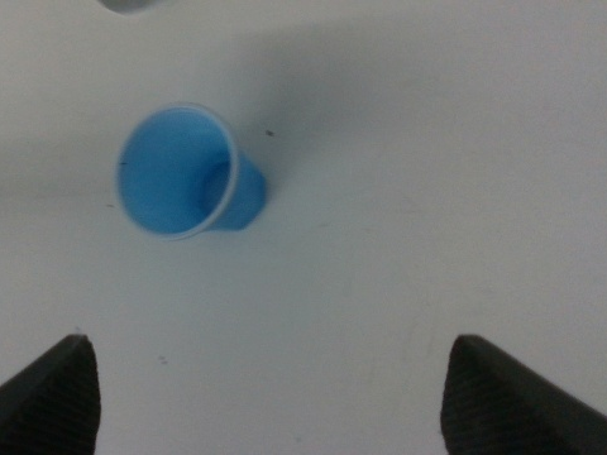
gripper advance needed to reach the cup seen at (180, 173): 9.4 in.
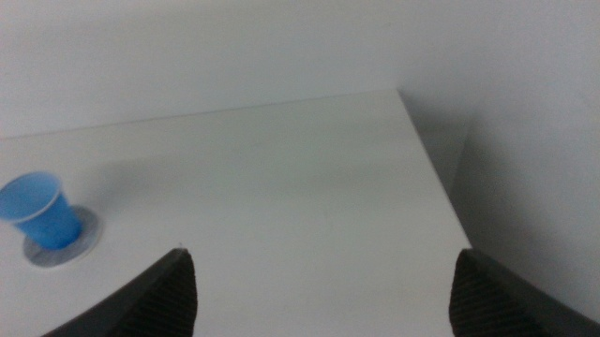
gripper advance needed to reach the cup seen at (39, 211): 12.4 in.
